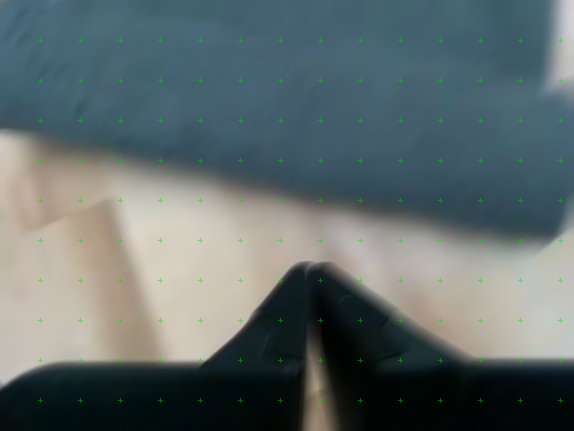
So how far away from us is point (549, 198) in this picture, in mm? ~150 millimetres.
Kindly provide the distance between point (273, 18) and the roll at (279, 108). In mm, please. ~51 millimetres.
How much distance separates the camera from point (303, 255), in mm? ~165 millimetres.
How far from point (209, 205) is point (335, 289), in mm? ~95 millimetres.
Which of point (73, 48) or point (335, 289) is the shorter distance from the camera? Point (335, 289).
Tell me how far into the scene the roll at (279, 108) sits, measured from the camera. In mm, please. ~157 millimetres.
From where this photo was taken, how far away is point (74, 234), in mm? ~168 millimetres.
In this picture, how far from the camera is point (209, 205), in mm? ~167 millimetres.
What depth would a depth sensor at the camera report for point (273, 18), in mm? ~176 millimetres.
